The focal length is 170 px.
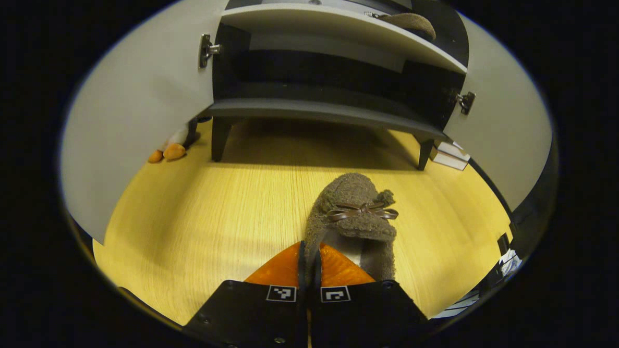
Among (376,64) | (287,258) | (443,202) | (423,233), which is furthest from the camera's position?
(376,64)

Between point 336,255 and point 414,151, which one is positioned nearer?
point 336,255

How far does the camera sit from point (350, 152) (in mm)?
367

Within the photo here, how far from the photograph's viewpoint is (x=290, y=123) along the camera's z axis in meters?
0.439

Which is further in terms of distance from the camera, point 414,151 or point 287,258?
point 414,151

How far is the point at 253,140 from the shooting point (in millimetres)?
361

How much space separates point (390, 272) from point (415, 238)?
13.8 centimetres

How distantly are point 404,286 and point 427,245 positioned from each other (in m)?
0.092

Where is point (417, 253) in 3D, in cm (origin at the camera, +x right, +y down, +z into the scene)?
(16.4, 13.9, 18.8)

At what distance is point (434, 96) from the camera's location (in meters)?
0.263

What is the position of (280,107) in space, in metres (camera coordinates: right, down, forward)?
(-0.043, -0.112, 0.226)

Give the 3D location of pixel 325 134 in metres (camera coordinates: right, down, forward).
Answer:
(0.040, -0.117, 0.416)

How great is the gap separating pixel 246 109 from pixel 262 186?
0.461 ft

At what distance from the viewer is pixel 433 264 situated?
16.9 centimetres

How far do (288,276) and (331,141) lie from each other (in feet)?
1.147

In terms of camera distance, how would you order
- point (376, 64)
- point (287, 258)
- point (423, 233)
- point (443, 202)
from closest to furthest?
point (287, 258) → point (423, 233) → point (443, 202) → point (376, 64)

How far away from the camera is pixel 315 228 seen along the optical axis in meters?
0.143

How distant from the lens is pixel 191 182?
0.818ft

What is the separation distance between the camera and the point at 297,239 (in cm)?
20.2

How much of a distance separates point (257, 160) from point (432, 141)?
0.376 metres

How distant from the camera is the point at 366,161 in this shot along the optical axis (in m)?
0.350

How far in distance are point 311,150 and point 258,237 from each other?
23.1cm

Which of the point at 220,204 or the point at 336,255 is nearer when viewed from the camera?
the point at 336,255
